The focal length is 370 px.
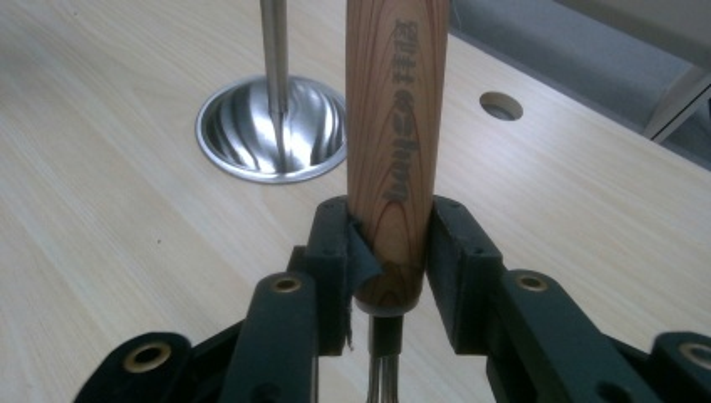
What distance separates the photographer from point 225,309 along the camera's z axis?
236 millimetres

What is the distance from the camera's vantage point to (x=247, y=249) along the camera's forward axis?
263 millimetres

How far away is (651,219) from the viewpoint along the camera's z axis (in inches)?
12.92

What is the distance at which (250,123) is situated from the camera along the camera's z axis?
0.33m

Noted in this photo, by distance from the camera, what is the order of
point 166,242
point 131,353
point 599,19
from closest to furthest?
point 131,353 < point 166,242 < point 599,19

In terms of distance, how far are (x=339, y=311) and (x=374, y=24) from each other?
2.46 inches

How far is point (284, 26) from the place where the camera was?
0.27 meters

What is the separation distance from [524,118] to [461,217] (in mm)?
353

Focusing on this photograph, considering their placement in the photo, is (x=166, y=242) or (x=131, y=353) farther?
(x=166, y=242)

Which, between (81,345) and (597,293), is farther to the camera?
(597,293)

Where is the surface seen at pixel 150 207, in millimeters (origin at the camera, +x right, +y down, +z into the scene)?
(-155, 5, 275)

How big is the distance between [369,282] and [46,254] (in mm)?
259

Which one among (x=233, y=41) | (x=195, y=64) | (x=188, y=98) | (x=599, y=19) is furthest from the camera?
(x=599, y=19)

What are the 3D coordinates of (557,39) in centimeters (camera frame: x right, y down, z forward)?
(107.0, -85.3, 191.0)

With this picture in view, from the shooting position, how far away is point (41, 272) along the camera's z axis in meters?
0.24

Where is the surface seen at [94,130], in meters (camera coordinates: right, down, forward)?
(-0.226, -0.062, 0.314)

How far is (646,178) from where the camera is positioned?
1.180 ft

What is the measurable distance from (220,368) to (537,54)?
2.10 metres

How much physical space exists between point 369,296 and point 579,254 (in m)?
0.27

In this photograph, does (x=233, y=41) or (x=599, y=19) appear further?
(x=599, y=19)

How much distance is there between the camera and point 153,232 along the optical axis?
0.863ft

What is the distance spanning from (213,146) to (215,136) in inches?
0.46

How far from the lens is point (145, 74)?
36.3cm
